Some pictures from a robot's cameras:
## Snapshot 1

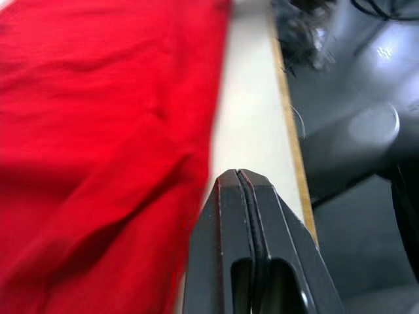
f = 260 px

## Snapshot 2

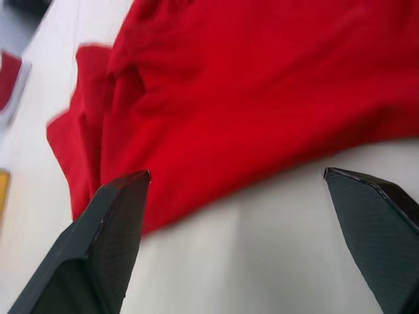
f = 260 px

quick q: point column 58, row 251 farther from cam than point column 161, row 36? Nope.
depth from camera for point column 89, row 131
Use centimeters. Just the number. 21
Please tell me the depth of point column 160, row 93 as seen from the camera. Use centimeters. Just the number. 18
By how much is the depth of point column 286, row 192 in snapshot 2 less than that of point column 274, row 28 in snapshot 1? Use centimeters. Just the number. 15
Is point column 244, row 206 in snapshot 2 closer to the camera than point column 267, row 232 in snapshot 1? Nope.
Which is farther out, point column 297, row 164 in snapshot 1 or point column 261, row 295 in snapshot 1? point column 297, row 164 in snapshot 1
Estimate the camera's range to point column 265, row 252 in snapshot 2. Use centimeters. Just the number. 11
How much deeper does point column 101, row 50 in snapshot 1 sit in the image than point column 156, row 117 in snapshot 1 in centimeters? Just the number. 6
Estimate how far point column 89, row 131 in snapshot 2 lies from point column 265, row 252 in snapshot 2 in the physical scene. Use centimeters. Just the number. 17
